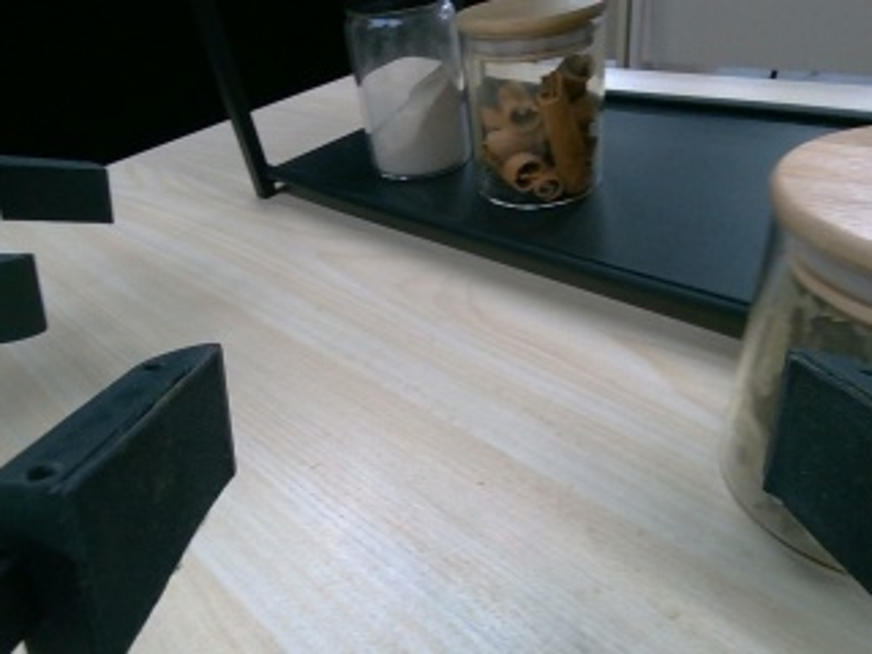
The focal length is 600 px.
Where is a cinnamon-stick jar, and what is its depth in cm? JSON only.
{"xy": [532, 39], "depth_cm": 23.1}
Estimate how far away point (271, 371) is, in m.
0.221
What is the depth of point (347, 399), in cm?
20.4
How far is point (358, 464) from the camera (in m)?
0.180
